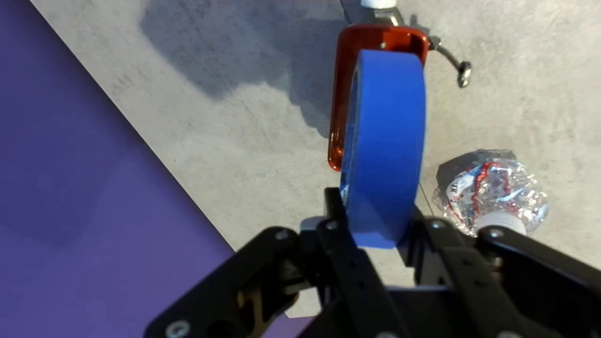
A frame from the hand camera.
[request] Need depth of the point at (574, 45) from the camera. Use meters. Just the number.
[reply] 0.204
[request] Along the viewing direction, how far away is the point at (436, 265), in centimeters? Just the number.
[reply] 10.2
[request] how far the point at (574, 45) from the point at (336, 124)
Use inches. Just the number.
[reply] 5.8
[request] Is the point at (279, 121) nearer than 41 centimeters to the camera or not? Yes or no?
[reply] yes
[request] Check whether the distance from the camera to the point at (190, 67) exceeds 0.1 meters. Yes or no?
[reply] yes
